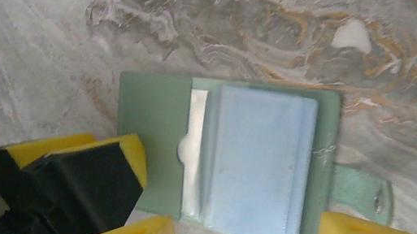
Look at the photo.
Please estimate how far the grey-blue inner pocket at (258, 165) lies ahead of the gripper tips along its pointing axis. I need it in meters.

0.099 m forward.

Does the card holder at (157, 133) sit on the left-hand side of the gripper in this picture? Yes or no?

Yes

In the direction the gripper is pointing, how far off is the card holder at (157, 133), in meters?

Still 0.142 m.

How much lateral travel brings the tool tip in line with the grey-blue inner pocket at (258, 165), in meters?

That's 0.009 m to the right.

